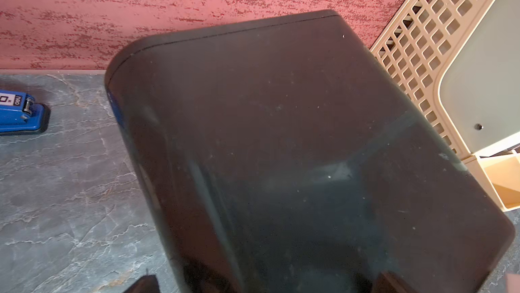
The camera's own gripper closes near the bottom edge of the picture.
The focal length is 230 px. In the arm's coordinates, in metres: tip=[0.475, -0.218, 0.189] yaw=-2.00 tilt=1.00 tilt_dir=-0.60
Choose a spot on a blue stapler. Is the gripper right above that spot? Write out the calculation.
Blue stapler: at (6, 116)
Spot straight below the gripper: (267, 284)
Offset right in the image ~ -0.245 m
Offset up in the image ~ 0.148 m
Image right, in the arm's axes = (cos(yaw), sin(yaw)) = (cos(-2.00), sin(-2.00)) = (-0.416, -0.909)
Image up, in the arm's axes = (-sin(yaw), cos(yaw)) = (0.909, -0.416)
Move = offset right * image right + offset up * image up = -0.245 * (-0.416, -0.909) + 0.148 * (0.909, -0.416) = (0.236, 0.161) m
New position = tip + move = (0.475, -0.218) + (0.236, 0.161) = (0.711, -0.057) m
Distance to move = sqrt(0.236**2 + 0.161**2) = 0.286 m
Lined up (within 0.02 m)? 0.286 >= 0.02, so no
